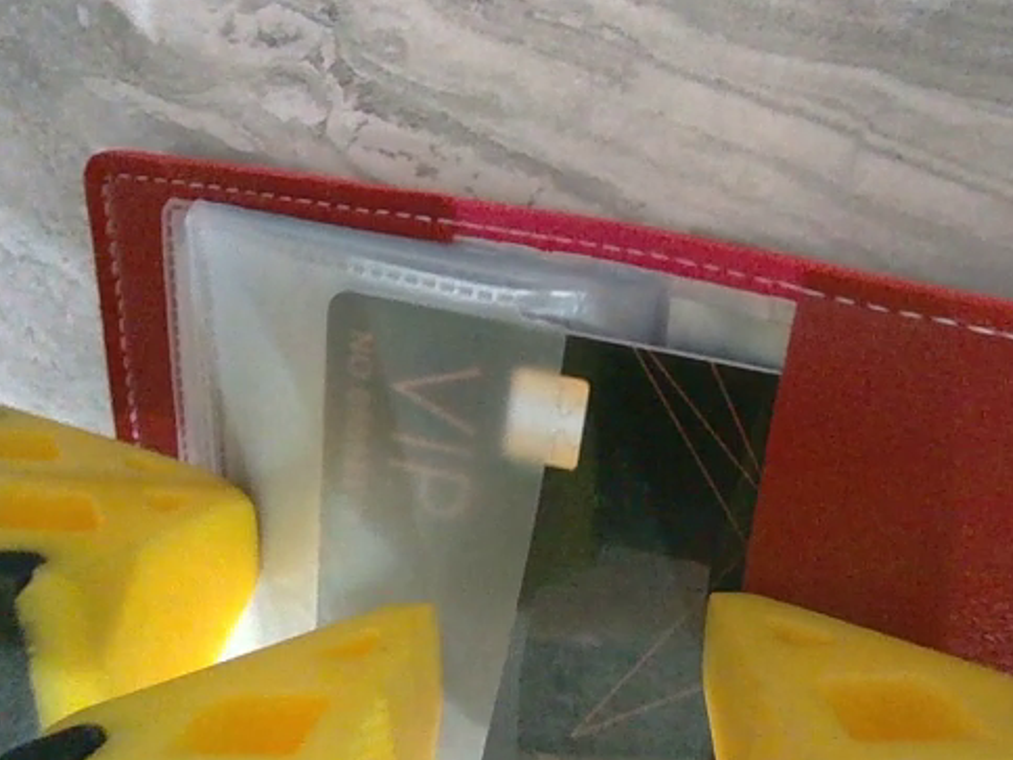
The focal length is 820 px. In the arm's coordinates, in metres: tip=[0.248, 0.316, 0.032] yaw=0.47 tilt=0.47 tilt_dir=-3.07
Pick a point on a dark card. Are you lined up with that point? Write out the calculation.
Dark card: at (656, 534)
Spot straight below the gripper: (592, 610)
Error right in the picture: about 0.008 m
Error up in the picture: about 0.011 m
Picture right, in the arm's axes = (cos(yaw), sin(yaw)) = (cos(0.47), sin(0.47)) = (0.892, 0.453)
Picture up, in the arm's axes = (-sin(yaw), cos(yaw)) = (-0.453, 0.892)
Move = error right * picture right + error up * picture up = 0.008 * (0.892, 0.453) + 0.011 * (-0.453, 0.892) = (0.002, 0.013) m
New position = tip + move = (0.248, 0.316) + (0.002, 0.013) = (0.250, 0.329) m
Distance to move = sqrt(0.002^2 + 0.013^2) = 0.013 m
Lined up (within 0.02 m)? 0.013 < 0.02, so yes
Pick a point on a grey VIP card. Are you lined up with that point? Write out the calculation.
Grey VIP card: at (423, 474)
Spot straight below the gripper: (592, 610)
Error right in the picture: about -0.021 m
Error up in the picture: about 0.015 m
Picture right, in the arm's axes = (cos(yaw), sin(yaw)) = (cos(0.47), sin(0.47)) = (0.892, 0.453)
Picture up, in the arm's axes = (-sin(yaw), cos(yaw)) = (-0.453, 0.892)
Move = error right * picture right + error up * picture up = -0.021 * (0.892, 0.453) + 0.015 * (-0.453, 0.892) = (-0.026, 0.004) m
New position = tip + move = (0.248, 0.316) + (-0.026, 0.004) = (0.222, 0.320) m
Distance to move = sqrt((-0.026)^2 + 0.004^2) = 0.026 m
Lined up (within 0.02 m)? 0.026 >= 0.02, so no
